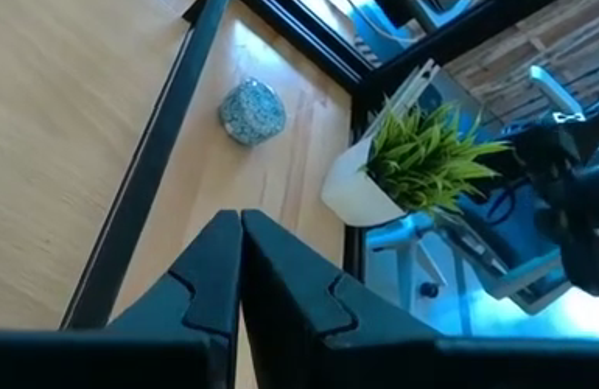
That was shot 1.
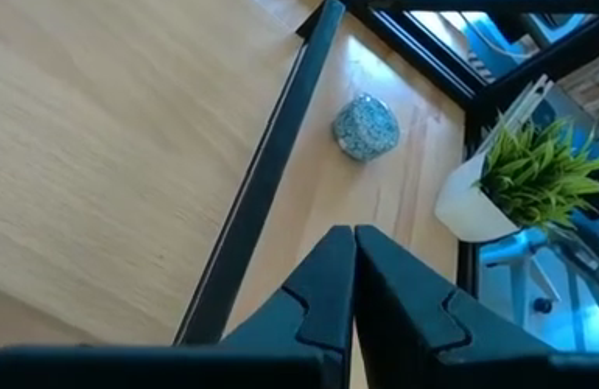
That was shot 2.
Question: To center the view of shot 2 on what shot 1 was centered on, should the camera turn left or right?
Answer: right

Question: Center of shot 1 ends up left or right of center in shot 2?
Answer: right

